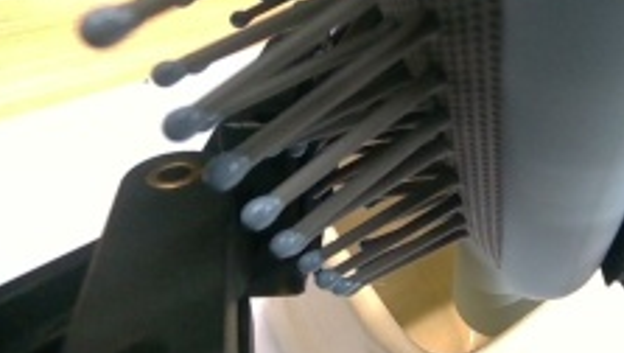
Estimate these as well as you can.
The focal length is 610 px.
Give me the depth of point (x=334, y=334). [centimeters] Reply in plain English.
It's 17.1 centimeters away.
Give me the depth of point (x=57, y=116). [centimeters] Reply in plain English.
It's 29.4 centimeters away.
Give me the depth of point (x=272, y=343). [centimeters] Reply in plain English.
It's 24.9 centimeters away.
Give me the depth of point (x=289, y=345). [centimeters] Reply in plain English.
It's 22.3 centimeters away.
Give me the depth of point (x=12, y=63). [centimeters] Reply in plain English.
It's 32.9 centimeters away.
